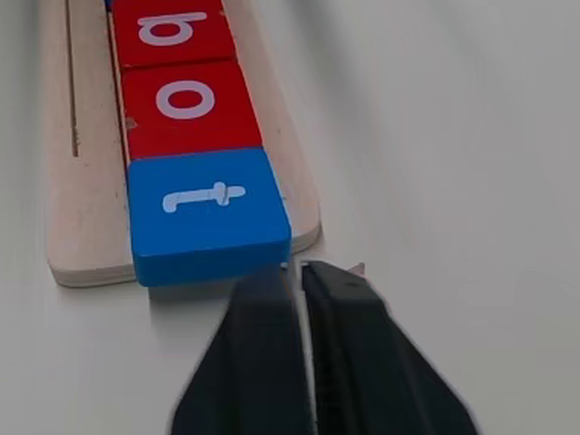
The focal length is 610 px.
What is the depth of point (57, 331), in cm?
12.6
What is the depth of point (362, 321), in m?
0.074
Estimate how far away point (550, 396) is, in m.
0.119
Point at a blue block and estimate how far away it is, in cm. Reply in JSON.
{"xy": [206, 209], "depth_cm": 12.0}
